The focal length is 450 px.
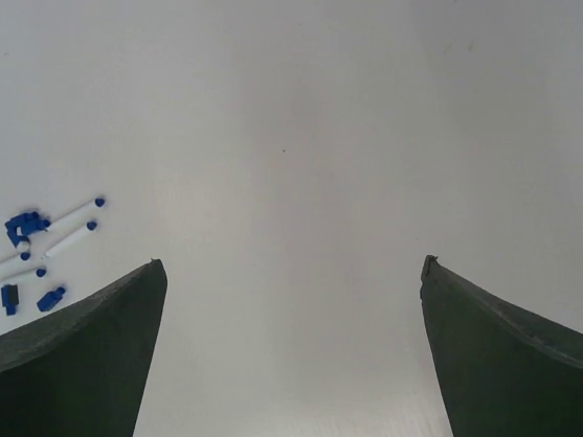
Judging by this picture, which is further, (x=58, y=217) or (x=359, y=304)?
(x=58, y=217)

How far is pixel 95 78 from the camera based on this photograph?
0.477m

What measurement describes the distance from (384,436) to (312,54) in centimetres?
31.1

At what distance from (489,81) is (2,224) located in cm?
53.2

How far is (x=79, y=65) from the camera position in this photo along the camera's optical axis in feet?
1.601

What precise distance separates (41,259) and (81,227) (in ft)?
0.234

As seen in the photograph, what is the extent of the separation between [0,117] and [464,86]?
517 millimetres

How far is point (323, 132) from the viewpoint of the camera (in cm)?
37.2

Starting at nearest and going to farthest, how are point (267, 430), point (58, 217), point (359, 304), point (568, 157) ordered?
point (568, 157) < point (359, 304) < point (267, 430) < point (58, 217)

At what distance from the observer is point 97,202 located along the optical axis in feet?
1.512

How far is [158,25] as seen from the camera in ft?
1.464

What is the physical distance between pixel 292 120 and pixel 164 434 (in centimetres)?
31.3

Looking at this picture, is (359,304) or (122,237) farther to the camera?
(122,237)

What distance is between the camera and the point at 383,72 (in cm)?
35.4

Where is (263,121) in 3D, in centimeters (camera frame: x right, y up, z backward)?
(-2.5, 8.4, -39.4)

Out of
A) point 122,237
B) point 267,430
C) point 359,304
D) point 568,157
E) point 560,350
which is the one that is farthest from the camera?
point 122,237

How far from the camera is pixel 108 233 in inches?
18.12

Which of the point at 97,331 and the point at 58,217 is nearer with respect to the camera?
the point at 97,331

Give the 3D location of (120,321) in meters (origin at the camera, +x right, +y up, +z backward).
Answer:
(-0.042, -0.025, -0.110)

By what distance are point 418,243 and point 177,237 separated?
221 mm

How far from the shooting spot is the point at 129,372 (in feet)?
0.381

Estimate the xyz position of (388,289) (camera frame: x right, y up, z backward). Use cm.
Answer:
(7.5, -5.4, -34.6)

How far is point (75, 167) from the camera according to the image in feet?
1.581
